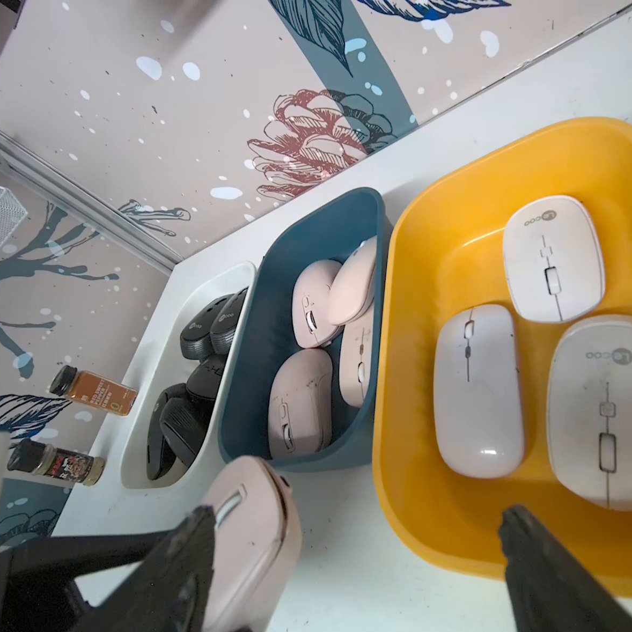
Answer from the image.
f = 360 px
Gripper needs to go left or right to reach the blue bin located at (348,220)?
My answer: left.

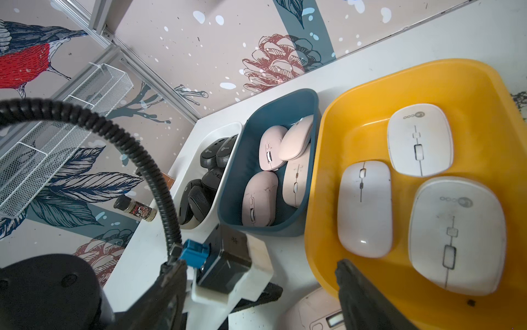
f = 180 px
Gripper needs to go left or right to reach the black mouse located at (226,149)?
My answer: left.

